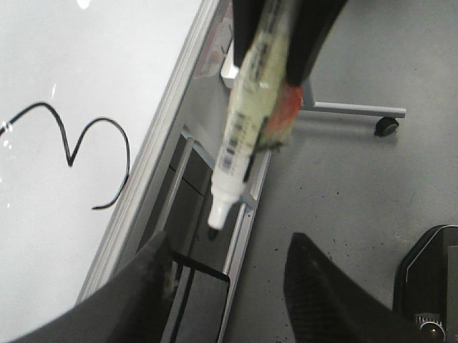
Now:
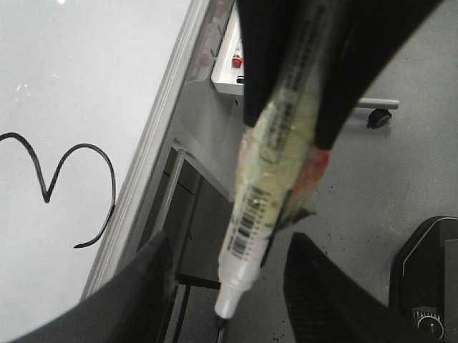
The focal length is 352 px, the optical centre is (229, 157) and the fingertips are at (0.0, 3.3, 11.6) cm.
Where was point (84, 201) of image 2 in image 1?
[102, 169]
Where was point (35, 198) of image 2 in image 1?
[60, 162]
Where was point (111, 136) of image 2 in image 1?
[128, 113]
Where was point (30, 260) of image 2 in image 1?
[53, 216]
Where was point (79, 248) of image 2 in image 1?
[96, 210]
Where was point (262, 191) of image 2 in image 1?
[244, 115]
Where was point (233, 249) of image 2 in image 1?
[223, 166]
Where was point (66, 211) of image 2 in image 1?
[86, 176]
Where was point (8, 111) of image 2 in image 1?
[40, 83]
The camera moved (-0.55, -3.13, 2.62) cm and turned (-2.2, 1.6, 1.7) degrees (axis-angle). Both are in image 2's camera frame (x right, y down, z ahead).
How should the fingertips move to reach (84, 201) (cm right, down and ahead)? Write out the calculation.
Same point in image 1: (102, 169)
Lens distortion: small
With the camera's turn undone = (102, 169) rotated by (2.2, -1.6, -1.7) degrees = (91, 159)
Shift in y = 159 − 201 = -42 px
Pixels from centre = 159 − 157 = 2 px
Depth = (focal length × move down − pixels from centre × move ahead) / shift = (352 × (-3.13) − 2 × 2.62) / (-42) = (-1101.76 − 5.24) / (-42) = -1107 / (-42) = 26.4 cm
Right of the camera = (x − centre x) × depth / focal length = (84 − 229) × 26.4 / 352 = -10.9 cm
Down from the camera = (y − centre y) × depth / focal length = (201 − 157) × 26.4 / 352 = 3.3 cm
From the fingertips = (right, down, depth) − fingertips = (-10.9, 3.3, 26.4) − (0.0, 3.3, 11.6) = (-10.9, 0.0, 14.8) cm
If I closed now, would that point be between the fingertips? no
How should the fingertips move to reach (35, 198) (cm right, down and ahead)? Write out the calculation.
Same point in image 1: (60, 162)
Lens distortion: small
With the camera's turn undone = (60, 162) rotated by (2.2, -1.6, -1.7) degrees = (48, 154)
Shift in y = 154 − 198 = -44 px
Pixels from centre = 154 − 157 = -3 px
Depth = (focal length × move down − pixels from centre × move ahead) / shift = (352 × (-3.13) − (-3) × 2.62) / (-44) = (-1101.76 − (-7.86)) / (-44) = -1093.9 / (-44) = 24.9 cm
Right of the camera ≈ -13.6 cm
Down from the camera ≈ 2.9 cm
From the fingertips = (right, down, depth) − fingertips = (-13.6, 2.9, 24.9) − (0.0, 3.3, 11.6) = (-13.6, -0.4, 13.3) cm
If I closed now, would that point be between the fingertips? no
